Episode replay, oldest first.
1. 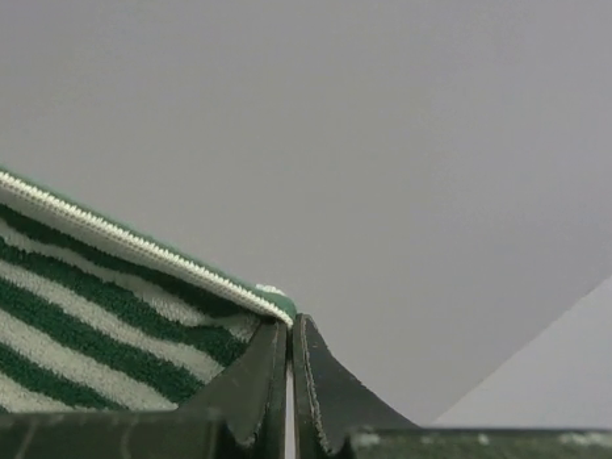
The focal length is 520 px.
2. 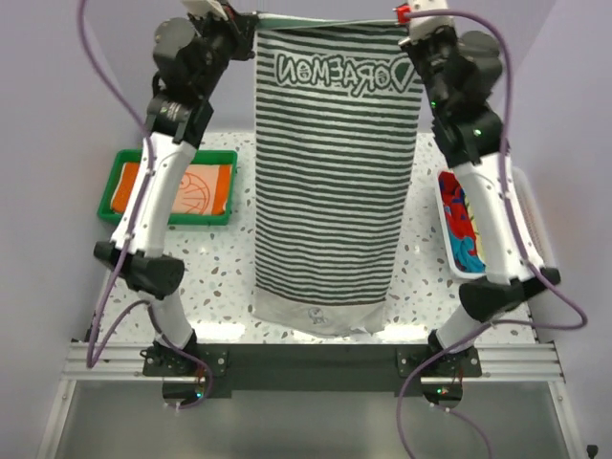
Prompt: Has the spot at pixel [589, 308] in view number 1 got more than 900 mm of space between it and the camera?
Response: nope

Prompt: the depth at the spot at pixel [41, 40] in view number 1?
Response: Maybe 422 mm.

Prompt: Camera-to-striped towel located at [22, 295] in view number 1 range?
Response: It's about 164 mm away.

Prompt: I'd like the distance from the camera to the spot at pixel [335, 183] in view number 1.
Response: It's about 493 mm away.

